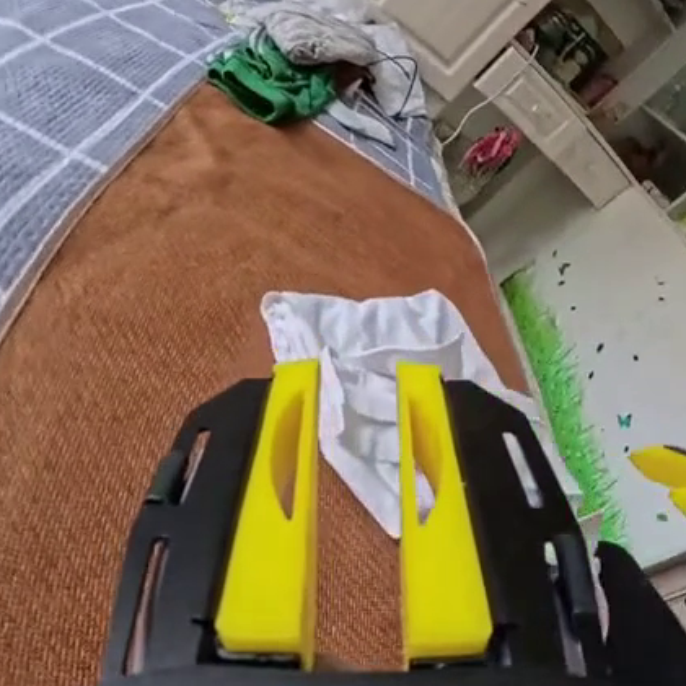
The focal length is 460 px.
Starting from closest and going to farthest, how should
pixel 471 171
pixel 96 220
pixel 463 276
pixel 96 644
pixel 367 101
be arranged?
pixel 96 644 < pixel 96 220 < pixel 463 276 < pixel 367 101 < pixel 471 171

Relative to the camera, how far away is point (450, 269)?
93.4 centimetres

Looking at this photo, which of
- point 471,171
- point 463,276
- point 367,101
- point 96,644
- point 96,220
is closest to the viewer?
point 96,644

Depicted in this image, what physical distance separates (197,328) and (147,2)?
3.130 feet

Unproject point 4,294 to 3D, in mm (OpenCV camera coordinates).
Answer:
(-289, -45, 329)

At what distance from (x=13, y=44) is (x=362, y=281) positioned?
675 millimetres

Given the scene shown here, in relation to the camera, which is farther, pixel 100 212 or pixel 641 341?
pixel 641 341

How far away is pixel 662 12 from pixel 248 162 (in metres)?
2.670

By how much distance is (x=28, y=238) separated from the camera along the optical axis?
1.229ft

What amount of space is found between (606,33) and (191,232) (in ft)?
9.400

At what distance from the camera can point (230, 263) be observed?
0.530 m

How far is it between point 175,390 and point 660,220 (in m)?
2.336

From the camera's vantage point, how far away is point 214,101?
2.467ft

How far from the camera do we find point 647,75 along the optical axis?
79.40 inches

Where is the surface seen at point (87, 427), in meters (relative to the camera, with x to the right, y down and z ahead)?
(-0.195, 0.062, 0.314)

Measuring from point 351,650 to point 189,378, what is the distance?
0.274m

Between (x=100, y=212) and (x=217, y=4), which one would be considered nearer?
(x=100, y=212)

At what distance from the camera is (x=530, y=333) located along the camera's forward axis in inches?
90.72

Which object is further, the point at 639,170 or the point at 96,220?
the point at 639,170

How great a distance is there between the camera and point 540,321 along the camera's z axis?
228.1cm

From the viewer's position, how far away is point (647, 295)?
5.936ft

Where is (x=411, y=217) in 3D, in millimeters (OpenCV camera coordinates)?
(147, -273, 969)

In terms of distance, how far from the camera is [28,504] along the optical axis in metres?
0.254
